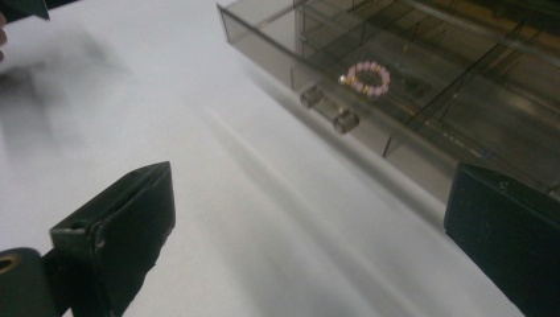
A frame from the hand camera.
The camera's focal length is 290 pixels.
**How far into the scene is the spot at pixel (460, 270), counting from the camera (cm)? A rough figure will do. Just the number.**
18

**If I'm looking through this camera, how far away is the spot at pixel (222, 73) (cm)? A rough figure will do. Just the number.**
31

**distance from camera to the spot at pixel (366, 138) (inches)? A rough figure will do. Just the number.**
6

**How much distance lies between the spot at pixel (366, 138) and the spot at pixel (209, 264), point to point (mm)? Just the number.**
131

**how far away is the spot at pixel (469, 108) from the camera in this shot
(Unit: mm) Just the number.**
178

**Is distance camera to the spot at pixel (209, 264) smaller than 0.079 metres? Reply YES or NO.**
NO.

